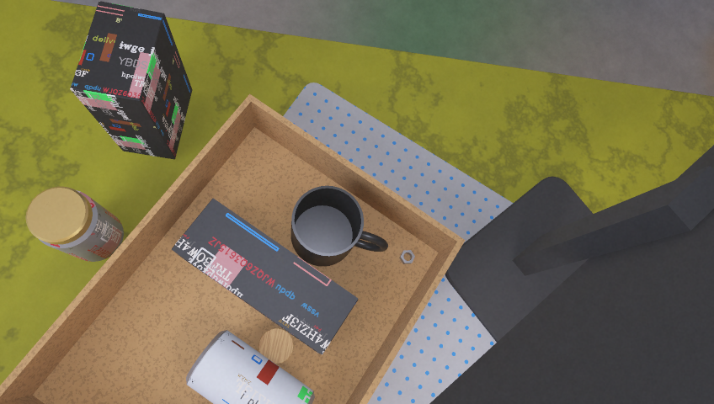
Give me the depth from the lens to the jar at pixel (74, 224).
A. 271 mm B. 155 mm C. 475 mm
C. 475 mm
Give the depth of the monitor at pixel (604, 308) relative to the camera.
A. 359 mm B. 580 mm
A. 359 mm
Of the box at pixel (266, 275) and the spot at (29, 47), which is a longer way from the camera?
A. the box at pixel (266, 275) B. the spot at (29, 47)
B. the spot at (29, 47)
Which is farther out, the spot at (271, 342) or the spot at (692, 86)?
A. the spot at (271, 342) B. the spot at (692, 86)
B. the spot at (692, 86)
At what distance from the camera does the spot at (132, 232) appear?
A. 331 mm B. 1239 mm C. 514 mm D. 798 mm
C. 514 mm
